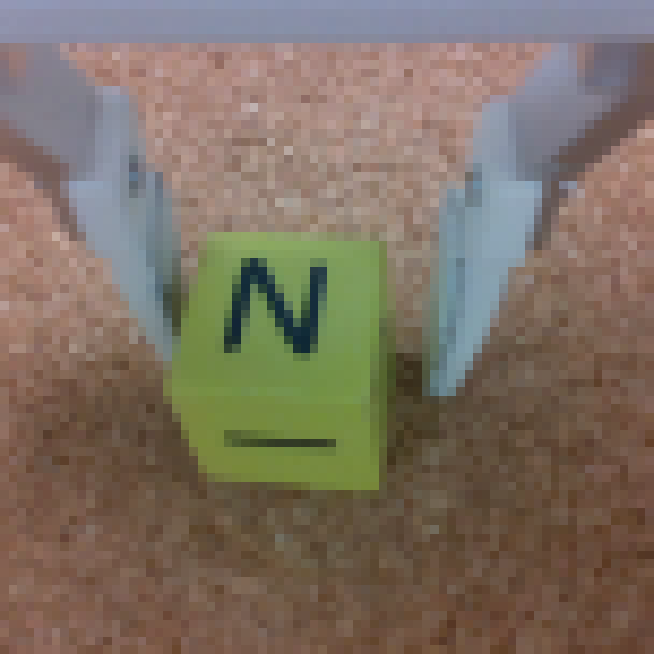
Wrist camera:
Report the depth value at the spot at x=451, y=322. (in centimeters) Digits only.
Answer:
18.2
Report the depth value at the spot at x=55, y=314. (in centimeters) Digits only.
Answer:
20.4
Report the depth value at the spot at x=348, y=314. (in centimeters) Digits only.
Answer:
15.5
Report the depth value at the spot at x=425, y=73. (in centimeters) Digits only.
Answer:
24.1
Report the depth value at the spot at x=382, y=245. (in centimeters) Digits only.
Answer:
16.3
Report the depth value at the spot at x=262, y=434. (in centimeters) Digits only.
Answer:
15.8
